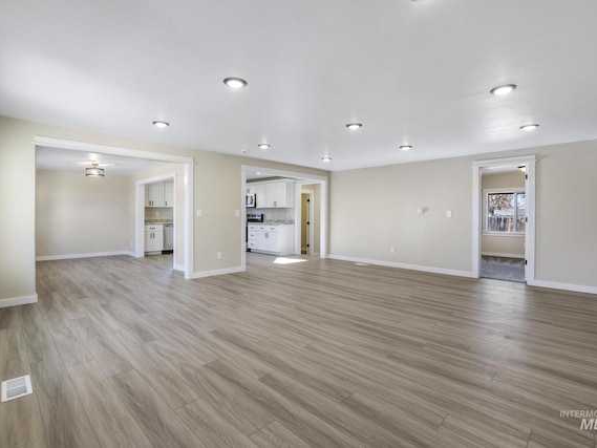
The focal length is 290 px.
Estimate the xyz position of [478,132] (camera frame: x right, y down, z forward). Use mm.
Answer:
(2595, -1312, 4209)

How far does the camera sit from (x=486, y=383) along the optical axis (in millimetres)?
2092

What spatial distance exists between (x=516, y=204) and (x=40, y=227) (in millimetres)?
13220

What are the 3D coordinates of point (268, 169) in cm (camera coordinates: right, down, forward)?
(-68, -122, 659)

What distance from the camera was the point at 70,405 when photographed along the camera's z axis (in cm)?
185

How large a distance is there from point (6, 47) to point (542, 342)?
5074 mm

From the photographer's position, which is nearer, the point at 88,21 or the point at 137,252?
the point at 88,21

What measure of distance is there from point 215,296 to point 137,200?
5527 millimetres

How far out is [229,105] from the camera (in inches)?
128

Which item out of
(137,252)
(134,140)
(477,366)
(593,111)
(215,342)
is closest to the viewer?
(477,366)

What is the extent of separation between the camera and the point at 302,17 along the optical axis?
5.87 ft

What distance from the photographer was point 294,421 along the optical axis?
5.61ft

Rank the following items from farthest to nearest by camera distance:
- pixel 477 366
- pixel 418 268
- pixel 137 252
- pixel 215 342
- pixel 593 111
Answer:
1. pixel 137 252
2. pixel 418 268
3. pixel 593 111
4. pixel 215 342
5. pixel 477 366

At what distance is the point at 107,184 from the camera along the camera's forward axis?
28.4ft

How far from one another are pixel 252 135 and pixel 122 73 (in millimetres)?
2105

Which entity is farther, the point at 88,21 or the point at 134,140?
the point at 134,140

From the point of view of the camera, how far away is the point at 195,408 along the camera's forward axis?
5.98 ft

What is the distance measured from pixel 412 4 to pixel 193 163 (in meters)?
4.60

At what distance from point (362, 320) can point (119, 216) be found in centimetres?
837

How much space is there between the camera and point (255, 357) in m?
2.49

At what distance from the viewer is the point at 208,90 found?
287 centimetres

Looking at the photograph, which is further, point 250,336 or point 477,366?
point 250,336

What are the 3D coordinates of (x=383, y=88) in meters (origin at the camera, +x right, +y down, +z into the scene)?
(0.81, -1.29, 2.78)
